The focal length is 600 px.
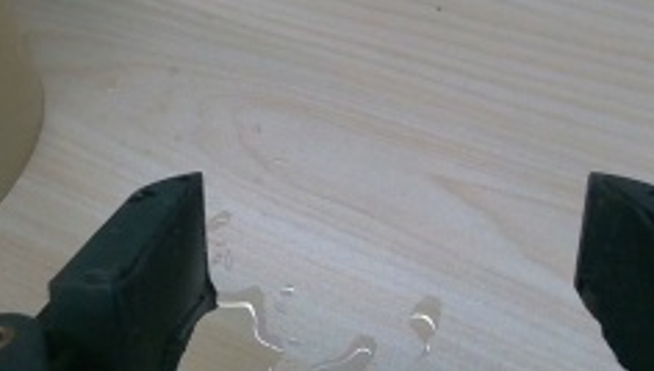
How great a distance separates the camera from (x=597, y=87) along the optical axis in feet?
0.70

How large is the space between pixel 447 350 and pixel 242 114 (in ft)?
0.33

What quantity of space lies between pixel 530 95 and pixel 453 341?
100mm

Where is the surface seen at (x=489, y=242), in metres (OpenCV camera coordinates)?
(0.047, 0.016, 0.174)

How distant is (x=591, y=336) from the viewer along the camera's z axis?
157 mm

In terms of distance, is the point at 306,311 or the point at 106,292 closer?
the point at 106,292

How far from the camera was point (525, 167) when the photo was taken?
0.19 m

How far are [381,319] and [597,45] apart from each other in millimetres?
145

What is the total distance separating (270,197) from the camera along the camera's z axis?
183 mm

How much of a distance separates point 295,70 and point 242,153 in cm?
4.2

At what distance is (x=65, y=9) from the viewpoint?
0.780 feet

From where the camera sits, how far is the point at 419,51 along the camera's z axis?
225mm

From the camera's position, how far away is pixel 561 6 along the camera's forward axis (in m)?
0.24

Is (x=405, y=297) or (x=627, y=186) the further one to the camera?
(x=405, y=297)

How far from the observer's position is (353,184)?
0.19m

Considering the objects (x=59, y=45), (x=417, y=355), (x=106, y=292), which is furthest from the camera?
(x=59, y=45)

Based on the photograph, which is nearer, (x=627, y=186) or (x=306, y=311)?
(x=627, y=186)

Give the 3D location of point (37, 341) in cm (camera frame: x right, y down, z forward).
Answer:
(-3.0, 1.6, 6.4)

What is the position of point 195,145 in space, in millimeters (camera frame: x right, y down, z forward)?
(-42, -13, 195)

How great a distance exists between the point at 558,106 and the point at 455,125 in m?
0.04

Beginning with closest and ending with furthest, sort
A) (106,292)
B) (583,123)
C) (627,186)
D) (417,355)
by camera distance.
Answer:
(106,292)
(627,186)
(417,355)
(583,123)

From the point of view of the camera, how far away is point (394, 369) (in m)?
0.15

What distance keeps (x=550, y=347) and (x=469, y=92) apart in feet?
0.31
